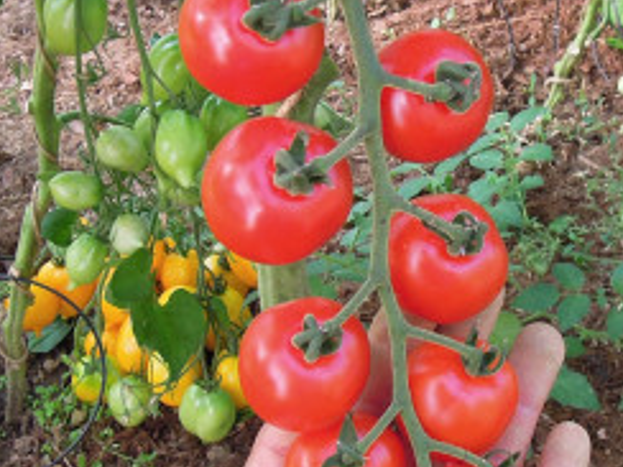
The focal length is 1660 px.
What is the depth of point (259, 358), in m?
0.522
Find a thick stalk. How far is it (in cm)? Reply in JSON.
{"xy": [44, 59], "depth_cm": 77.6}
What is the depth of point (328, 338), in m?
0.511
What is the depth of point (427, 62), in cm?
50.3
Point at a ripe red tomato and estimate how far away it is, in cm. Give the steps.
Location: (264, 200)
Opposite edges: (220, 144), (322, 243)
Apparent size = √((322 − 220)² + (243 − 144)²) = 142 px
Actual size ≈ 4.3 cm
Depth = focal length × actual size ÷ apparent size = 1660 × 4.3 ÷ 142 = 50.3 cm
